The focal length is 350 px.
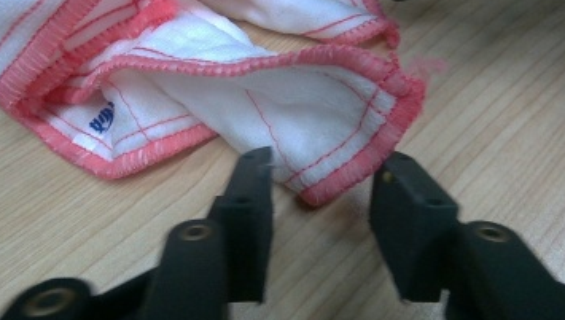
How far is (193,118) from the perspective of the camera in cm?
12.8

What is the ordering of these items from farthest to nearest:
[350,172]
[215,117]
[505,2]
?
[505,2], [215,117], [350,172]

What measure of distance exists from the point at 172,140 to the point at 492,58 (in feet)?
0.418

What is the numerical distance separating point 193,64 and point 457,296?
79 mm

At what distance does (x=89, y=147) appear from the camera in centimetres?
13.5

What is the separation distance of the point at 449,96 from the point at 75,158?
14.4cm

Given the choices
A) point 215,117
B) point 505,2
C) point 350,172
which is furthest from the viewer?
point 505,2

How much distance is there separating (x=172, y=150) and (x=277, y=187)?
0.040 metres

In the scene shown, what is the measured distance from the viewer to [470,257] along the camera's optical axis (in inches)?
2.39

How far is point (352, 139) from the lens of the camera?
8.7 centimetres

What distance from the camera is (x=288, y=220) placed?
0.112 metres

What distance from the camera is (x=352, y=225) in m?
0.109

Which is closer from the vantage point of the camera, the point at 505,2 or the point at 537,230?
the point at 537,230

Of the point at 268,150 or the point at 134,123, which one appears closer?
the point at 268,150

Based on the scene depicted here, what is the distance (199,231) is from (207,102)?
0.055m

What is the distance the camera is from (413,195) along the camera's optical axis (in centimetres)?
7.1

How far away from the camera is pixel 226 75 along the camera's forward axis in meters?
0.085

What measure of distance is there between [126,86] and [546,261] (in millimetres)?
144

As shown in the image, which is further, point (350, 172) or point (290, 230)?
point (290, 230)

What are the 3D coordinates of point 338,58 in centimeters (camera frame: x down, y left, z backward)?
(-2.5, -1.4, -8.5)

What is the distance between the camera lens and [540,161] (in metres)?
0.111

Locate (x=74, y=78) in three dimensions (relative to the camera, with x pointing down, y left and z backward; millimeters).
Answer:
(-32, 81, -137)

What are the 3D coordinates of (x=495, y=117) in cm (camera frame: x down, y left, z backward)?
(-1.5, -7.7, -12.2)
